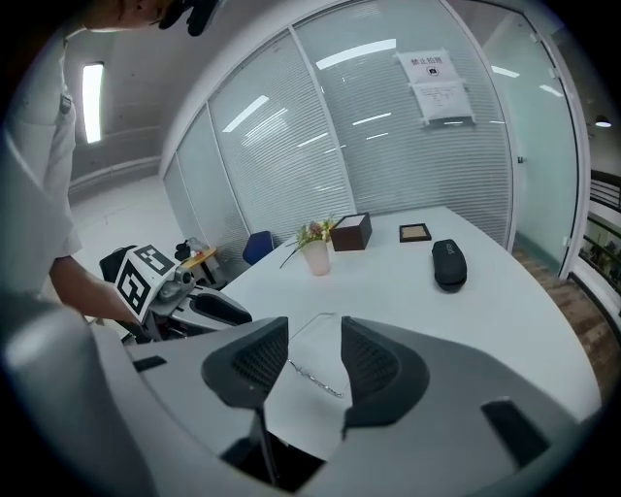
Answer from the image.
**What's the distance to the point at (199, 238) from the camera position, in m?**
2.146 meters

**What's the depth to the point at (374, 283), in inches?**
13.8 inches

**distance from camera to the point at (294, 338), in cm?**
27.2 centimeters

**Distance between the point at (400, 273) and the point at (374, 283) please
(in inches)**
3.1 inches

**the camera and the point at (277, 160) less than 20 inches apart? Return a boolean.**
false

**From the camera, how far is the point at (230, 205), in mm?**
1454 millimeters

